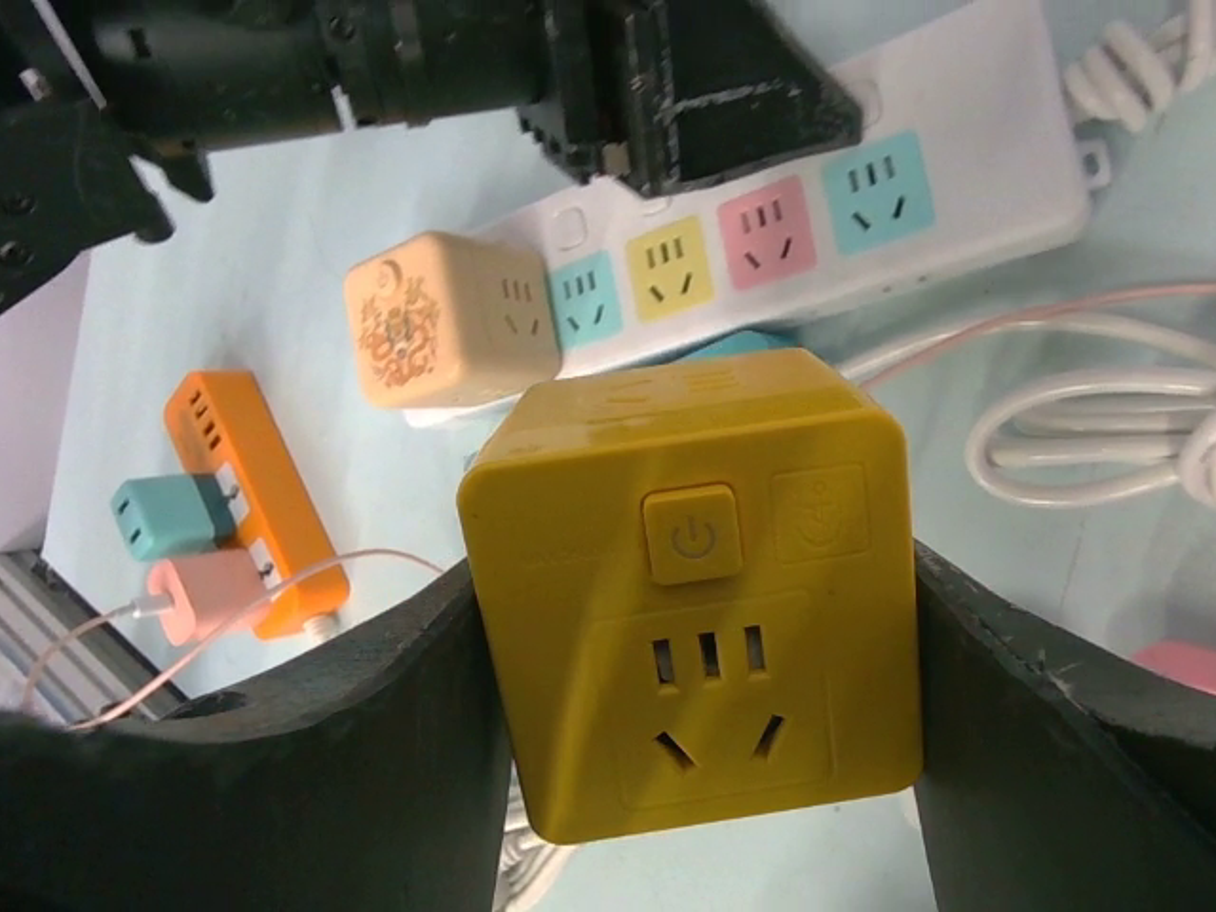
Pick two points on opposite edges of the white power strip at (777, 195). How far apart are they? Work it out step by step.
Actual span ≈ 19.8 cm
Endpoints: (548, 264), (1065, 109)
Span in the image = √((1065 - 548)² + (264 - 109)²) = 540 px
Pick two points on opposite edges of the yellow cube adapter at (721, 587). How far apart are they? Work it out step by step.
Actual span ≈ 5.6 cm
Endpoints: (484, 624), (911, 558)
Span in the image = √((911 - 484)² + (624 - 558)²) = 432 px
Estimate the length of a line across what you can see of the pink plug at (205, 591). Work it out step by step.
Actual span ≈ 3.9 cm
Endpoints: (198, 556), (214, 628)
Span in the image = √((214 - 198)² + (628 - 556)²) = 74 px
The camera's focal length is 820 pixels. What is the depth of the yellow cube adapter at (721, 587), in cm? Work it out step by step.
Distance from the camera = focal length · actual span / span in the image = 820 · 5.6 / 432 = 10.6 cm
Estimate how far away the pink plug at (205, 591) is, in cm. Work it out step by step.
Distance from the camera = focal length · actual span / span in the image = 820 · 3.9 / 74 = 43.2 cm
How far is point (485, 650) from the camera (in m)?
0.109
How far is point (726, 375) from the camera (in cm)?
13.6
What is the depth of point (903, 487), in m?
0.105
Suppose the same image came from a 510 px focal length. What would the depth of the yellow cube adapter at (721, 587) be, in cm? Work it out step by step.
Distance from the camera = focal length · actual span / span in the image = 510 · 5.6 / 432 = 6.6 cm
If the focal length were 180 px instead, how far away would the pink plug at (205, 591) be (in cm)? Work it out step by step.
Distance from the camera = focal length · actual span / span in the image = 180 · 3.9 / 74 = 9.5 cm
